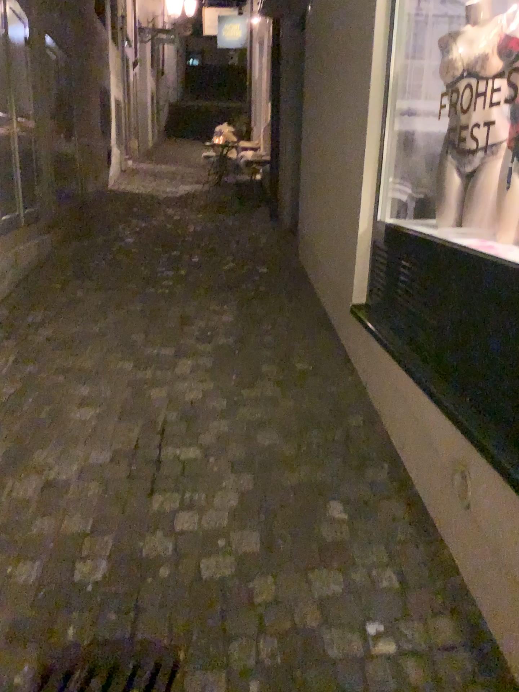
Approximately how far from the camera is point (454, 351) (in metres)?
1.94

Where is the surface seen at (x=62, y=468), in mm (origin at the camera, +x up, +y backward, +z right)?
(-514, -2283, -781)

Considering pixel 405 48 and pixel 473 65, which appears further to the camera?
pixel 405 48

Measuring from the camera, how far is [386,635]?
1568mm

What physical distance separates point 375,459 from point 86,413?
1.34m

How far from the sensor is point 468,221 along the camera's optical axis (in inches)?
99.4

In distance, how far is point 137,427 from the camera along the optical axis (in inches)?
103

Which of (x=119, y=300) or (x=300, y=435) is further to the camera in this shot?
(x=119, y=300)

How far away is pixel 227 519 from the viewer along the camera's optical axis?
2029mm

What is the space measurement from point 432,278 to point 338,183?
4.78ft

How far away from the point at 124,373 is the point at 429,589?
1962 mm

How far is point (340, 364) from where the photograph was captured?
128 inches

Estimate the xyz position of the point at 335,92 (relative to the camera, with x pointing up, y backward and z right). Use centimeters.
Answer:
(153, -356, 48)

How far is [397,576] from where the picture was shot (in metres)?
1.77

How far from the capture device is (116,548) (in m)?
1.88

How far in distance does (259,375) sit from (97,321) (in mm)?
1313

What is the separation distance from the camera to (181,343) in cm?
356

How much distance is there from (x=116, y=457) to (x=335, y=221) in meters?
1.95

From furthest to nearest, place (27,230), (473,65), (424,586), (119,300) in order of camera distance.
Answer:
1. (27,230)
2. (119,300)
3. (473,65)
4. (424,586)

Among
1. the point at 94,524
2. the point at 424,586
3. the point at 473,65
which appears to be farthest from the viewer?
the point at 473,65

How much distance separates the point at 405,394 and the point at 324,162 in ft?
8.03

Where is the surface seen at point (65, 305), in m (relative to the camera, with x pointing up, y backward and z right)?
(0.23, -4.04, -1.36)
